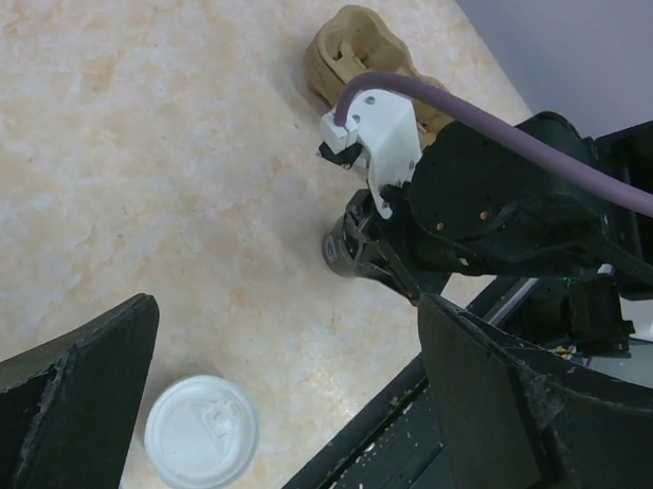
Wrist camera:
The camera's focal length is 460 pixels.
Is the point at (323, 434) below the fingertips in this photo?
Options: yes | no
yes
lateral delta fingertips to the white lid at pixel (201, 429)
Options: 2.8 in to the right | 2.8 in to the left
2.8 in to the left
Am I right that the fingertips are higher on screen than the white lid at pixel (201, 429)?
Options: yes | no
yes
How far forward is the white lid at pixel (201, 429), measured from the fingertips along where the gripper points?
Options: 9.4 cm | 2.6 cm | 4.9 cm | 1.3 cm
4.9 cm
